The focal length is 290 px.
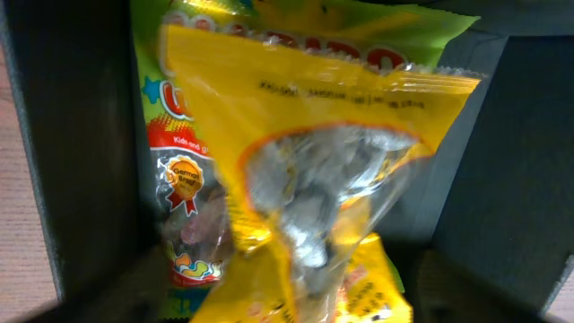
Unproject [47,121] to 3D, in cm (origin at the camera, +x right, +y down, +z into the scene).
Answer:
(-6.3, -1.1, 7.6)

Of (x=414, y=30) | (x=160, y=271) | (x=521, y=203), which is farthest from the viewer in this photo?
(x=521, y=203)

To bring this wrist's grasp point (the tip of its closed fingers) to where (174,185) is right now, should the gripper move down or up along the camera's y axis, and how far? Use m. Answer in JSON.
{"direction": "up", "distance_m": 0.022}

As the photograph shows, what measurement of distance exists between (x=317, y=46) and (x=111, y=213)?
0.358ft

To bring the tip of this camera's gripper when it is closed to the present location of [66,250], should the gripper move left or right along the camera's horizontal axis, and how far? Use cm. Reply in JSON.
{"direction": "left", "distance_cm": 6.6}

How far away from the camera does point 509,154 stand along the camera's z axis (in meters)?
0.152

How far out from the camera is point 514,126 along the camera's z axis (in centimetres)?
15.0

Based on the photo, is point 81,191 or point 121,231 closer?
point 81,191

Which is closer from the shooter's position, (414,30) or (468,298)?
(468,298)

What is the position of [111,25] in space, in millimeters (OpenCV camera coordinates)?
(-66, -51, 108)

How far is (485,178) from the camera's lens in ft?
0.541

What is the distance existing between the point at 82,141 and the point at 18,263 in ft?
0.434

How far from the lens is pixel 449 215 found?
0.189 metres

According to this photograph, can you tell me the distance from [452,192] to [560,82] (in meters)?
0.082

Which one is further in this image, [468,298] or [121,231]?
[121,231]

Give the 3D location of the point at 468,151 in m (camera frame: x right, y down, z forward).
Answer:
(0.110, -0.006, 0.177)

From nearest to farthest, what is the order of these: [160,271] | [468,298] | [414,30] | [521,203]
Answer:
[468,298], [160,271], [414,30], [521,203]

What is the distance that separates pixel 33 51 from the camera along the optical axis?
69mm

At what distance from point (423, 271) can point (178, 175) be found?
0.366 feet

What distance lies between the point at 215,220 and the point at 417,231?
138 mm

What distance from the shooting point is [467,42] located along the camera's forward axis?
0.501ft

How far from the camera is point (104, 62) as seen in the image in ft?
0.343

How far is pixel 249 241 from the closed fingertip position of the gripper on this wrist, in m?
0.031

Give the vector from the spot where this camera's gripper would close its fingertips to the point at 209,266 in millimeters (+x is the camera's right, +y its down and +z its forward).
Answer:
(-39, 19, 50)

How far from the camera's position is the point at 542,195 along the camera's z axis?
0.134 metres

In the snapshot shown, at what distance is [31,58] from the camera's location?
0.068 meters
